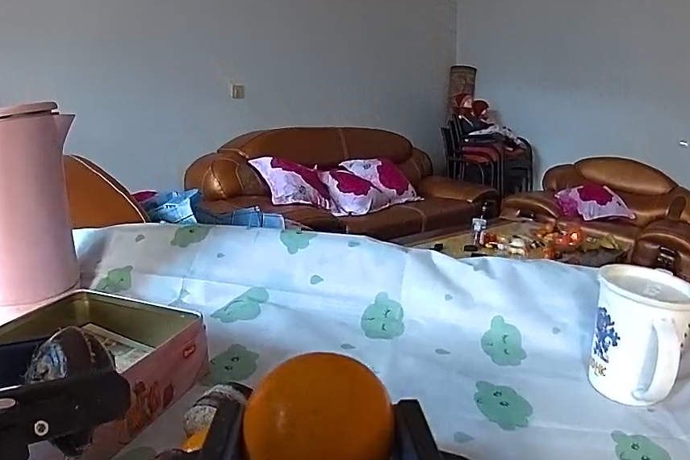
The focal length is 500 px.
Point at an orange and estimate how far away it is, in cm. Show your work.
Position in the image: (319, 416)
Endpoints: (243, 439), (392, 439)
Size in pixels = 392 - 243 = 149 px
Physical size ≈ 3.3 cm
Distance from the camera = focal length * physical size / size in pixels = 500 * 3.3 / 149 = 11.1 cm
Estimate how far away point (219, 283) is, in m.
0.55
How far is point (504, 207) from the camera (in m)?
3.40
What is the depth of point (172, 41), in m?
2.61
